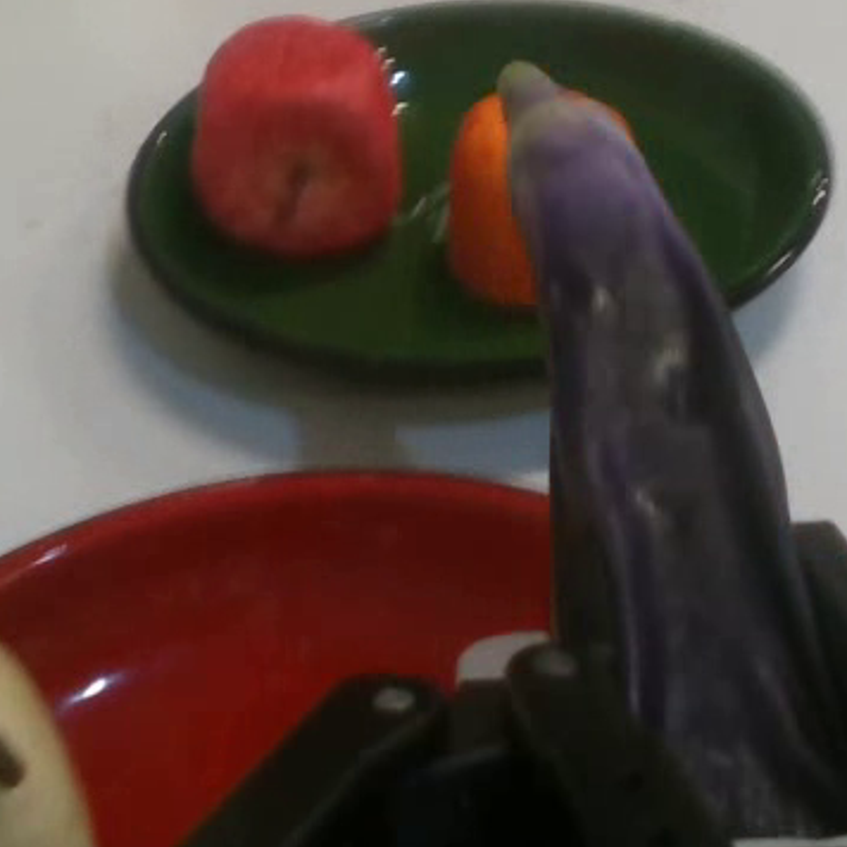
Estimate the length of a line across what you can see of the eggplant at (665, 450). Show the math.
True span ≈ 2.8 cm
Edge pixels: (553, 478), (769, 426)
Apparent span = √((769 − 553)² + (478 − 426)²) = 222 px
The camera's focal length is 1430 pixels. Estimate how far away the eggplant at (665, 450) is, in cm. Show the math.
Depth = focal length × true span / apparent span = 1430 × 2.8 / 222 = 18.0 cm
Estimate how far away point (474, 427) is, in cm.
40.2
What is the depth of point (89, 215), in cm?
49.9
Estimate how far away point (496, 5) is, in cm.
53.9
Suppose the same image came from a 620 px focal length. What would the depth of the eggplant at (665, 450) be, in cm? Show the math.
Depth = focal length × true span / apparent span = 620 × 2.8 / 222 = 7.8 cm
